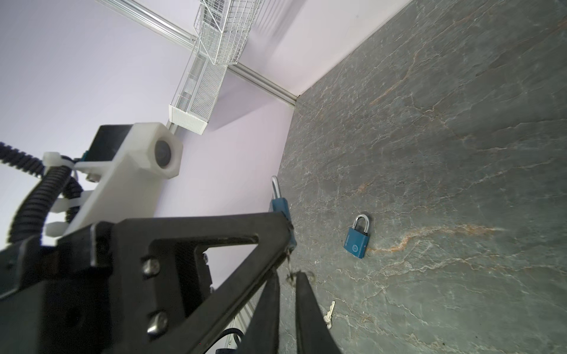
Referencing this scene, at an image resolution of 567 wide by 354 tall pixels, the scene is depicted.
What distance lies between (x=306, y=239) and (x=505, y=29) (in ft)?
1.44

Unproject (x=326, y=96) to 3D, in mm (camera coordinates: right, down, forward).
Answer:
(118, -205, 590)

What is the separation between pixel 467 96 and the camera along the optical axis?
25.3 centimetres

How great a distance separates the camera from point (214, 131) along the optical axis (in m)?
0.72

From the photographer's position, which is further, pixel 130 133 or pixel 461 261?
pixel 461 261

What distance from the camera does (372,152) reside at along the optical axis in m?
0.36

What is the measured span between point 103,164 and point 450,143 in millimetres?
349

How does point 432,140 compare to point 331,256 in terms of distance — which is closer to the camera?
point 432,140

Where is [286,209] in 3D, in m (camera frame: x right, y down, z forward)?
(0.000, 0.020, 0.110)

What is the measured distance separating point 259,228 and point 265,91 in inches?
31.46

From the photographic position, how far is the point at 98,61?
1.942 ft

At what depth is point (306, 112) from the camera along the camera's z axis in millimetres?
681

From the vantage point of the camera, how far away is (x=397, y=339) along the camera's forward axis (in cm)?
23.9

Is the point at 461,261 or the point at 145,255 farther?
the point at 461,261

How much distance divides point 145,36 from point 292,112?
1.837ft

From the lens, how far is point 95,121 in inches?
22.58

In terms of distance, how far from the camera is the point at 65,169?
121mm
